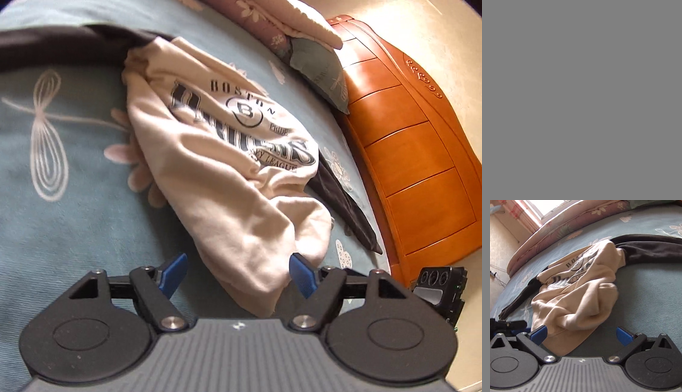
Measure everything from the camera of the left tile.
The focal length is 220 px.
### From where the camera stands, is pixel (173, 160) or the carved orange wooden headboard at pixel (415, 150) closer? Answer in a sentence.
That's pixel (173, 160).

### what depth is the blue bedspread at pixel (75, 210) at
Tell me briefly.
Estimated at 13.0 cm.

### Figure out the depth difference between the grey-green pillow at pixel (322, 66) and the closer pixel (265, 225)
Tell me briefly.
About 59.5 cm.

